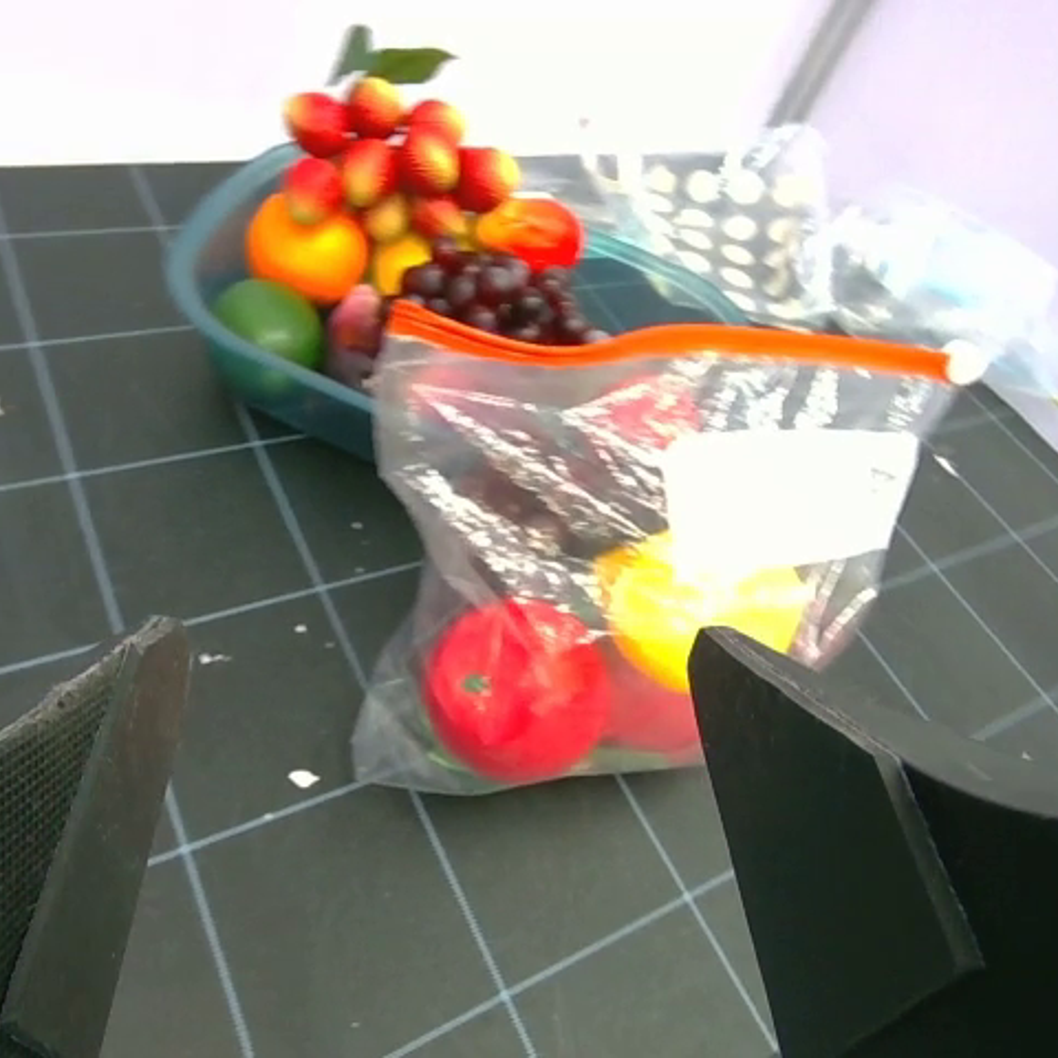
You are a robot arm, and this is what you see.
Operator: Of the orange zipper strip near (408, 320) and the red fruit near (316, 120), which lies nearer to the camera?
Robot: The orange zipper strip
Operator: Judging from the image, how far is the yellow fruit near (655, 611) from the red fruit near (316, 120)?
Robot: Approx. 359 mm
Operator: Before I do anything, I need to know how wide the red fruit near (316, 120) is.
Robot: Approx. 35 mm
